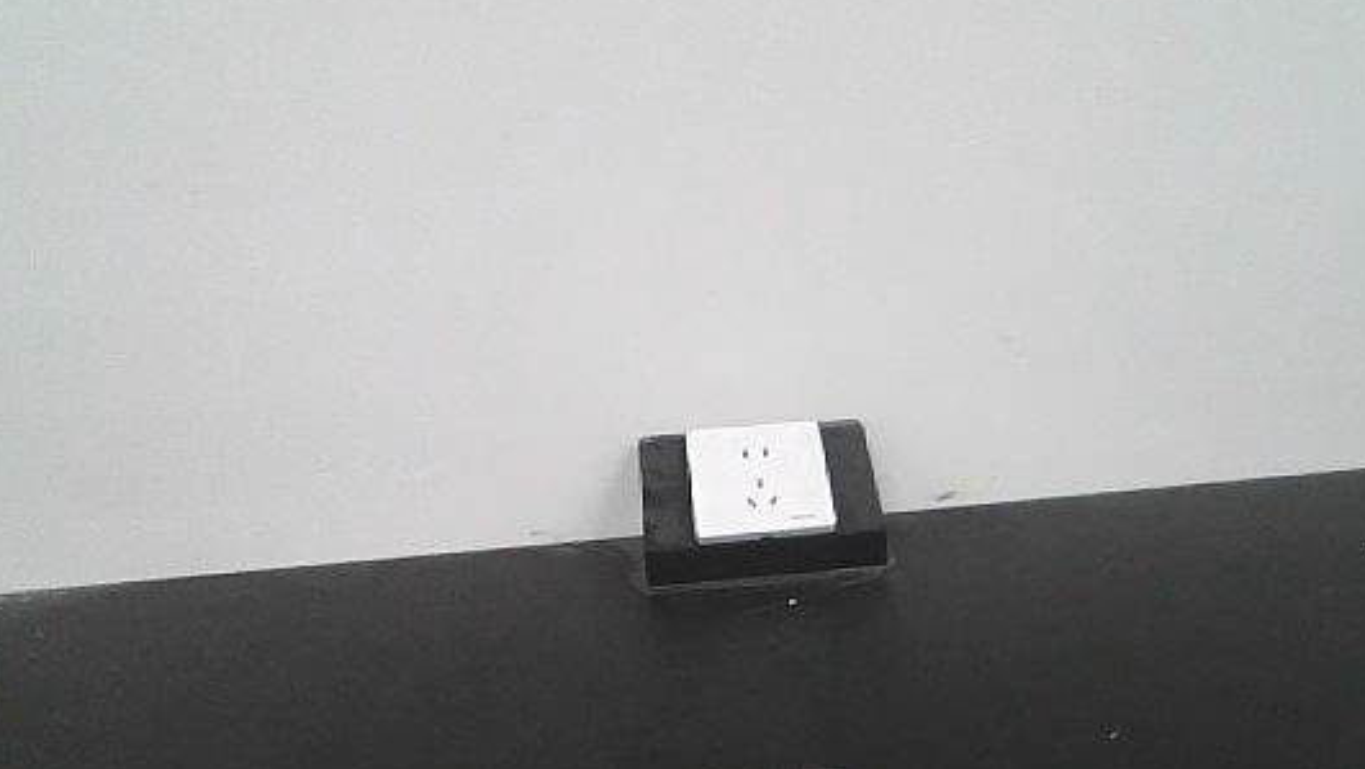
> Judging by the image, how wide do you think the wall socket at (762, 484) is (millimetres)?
81
